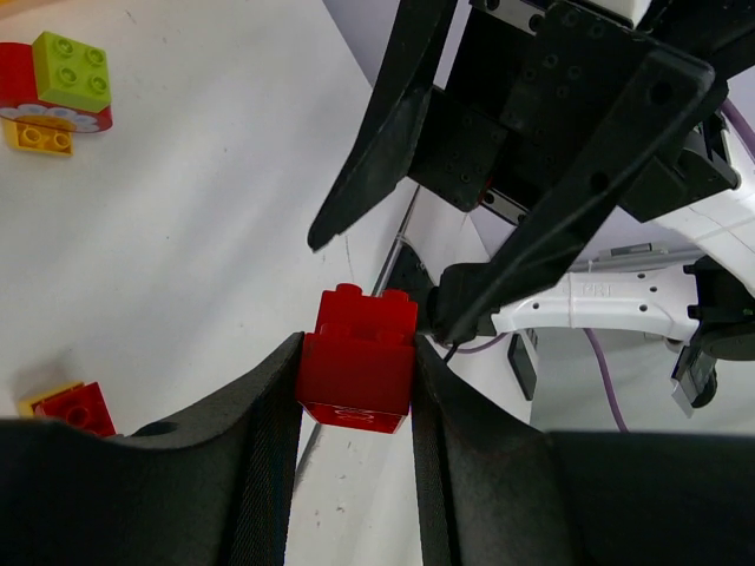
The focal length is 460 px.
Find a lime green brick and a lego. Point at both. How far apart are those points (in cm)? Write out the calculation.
Lime green brick: at (72, 77), depth: about 25.6 cm
Lego: at (355, 377), depth: about 12.4 cm
Offset across the image: about 21.7 cm
Depth offset = 25.6 - 12.4 = 13.2 cm
Total distance = sqrt(offset across the image^2 + depth offset^2) = sqrt(21.7^2 + 13.2^2) = 25.4 cm
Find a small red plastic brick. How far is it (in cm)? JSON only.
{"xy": [83, 407], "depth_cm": 27.0}
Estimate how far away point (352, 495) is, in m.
0.514
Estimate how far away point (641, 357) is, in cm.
114.4
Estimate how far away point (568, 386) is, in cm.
128.9
